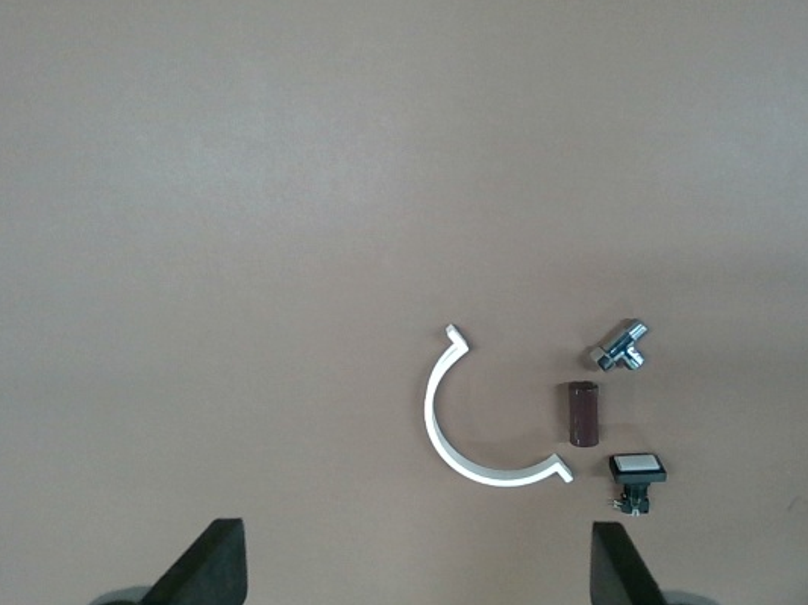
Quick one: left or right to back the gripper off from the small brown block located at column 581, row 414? left
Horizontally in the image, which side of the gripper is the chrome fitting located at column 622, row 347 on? right
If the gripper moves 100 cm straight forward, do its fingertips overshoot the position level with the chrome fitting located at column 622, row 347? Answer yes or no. yes
